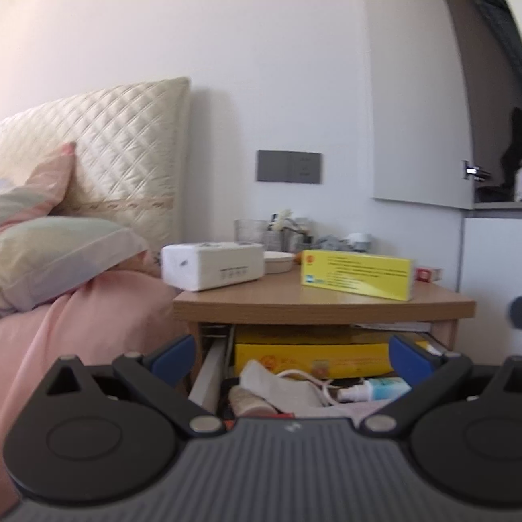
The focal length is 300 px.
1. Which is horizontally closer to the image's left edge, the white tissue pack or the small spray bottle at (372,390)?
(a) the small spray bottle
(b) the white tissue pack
b
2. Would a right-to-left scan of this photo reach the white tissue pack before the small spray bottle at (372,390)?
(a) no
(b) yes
a
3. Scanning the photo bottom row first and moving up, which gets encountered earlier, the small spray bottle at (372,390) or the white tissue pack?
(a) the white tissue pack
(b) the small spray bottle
b
